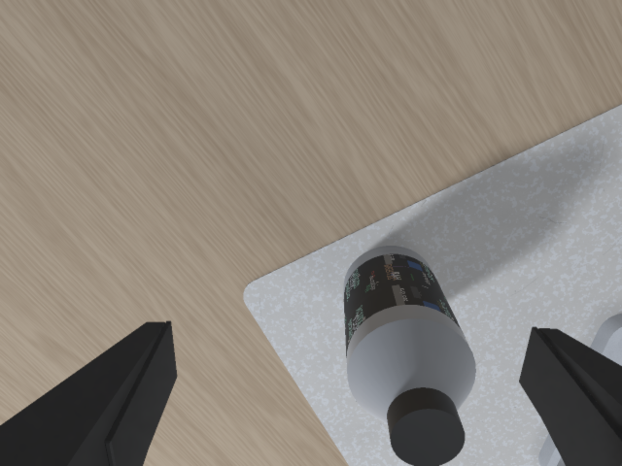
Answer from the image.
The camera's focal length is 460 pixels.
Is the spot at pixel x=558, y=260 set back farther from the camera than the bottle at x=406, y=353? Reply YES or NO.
YES
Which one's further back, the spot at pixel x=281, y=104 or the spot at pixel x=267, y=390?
the spot at pixel x=267, y=390
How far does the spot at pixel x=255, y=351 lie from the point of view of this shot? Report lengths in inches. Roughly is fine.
13 inches
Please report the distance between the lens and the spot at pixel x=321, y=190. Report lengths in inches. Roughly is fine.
12 inches
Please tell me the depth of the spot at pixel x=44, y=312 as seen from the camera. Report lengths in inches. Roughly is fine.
13 inches
